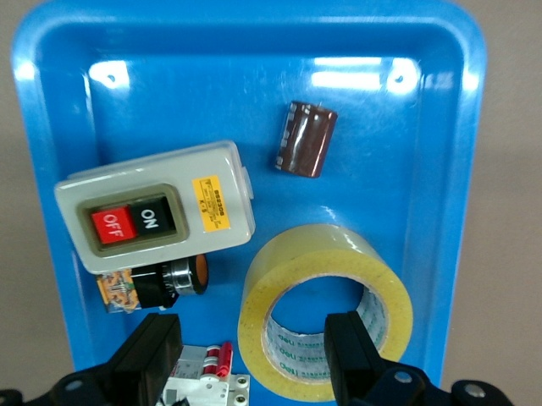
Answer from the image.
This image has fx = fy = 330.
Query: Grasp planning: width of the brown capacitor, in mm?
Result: 28 mm
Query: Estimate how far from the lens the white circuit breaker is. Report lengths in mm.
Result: 230 mm
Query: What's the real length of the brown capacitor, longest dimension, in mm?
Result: 43 mm
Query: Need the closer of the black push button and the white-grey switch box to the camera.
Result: The white-grey switch box
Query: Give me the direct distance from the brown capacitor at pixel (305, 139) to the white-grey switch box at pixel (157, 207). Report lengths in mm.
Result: 94 mm
